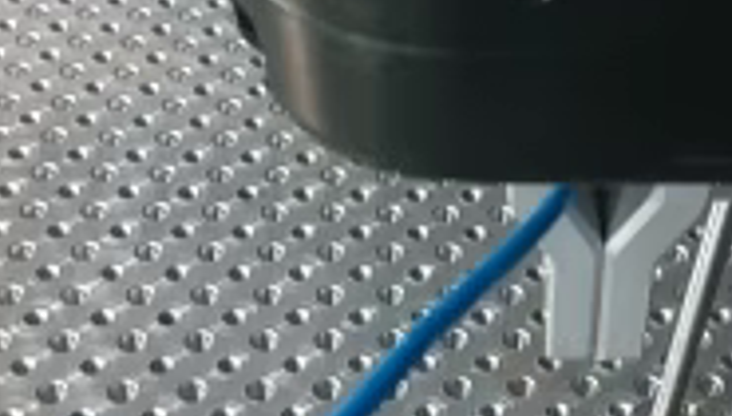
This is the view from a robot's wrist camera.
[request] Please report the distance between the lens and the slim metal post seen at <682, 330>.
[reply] 32 cm
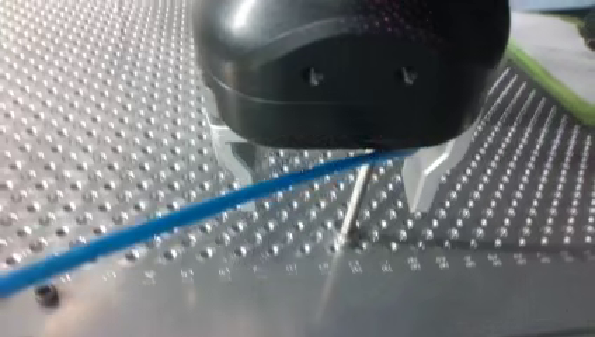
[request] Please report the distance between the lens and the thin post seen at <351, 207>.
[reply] 26 cm
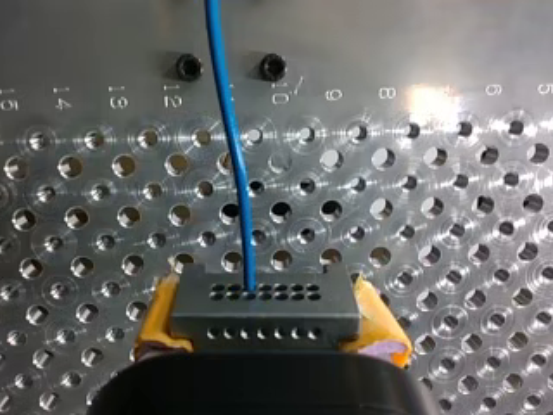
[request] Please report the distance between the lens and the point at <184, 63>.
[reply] 19 cm
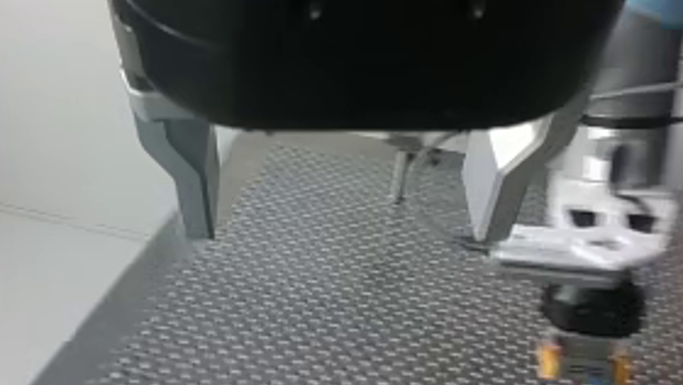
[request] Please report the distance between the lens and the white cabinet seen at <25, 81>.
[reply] 178 cm
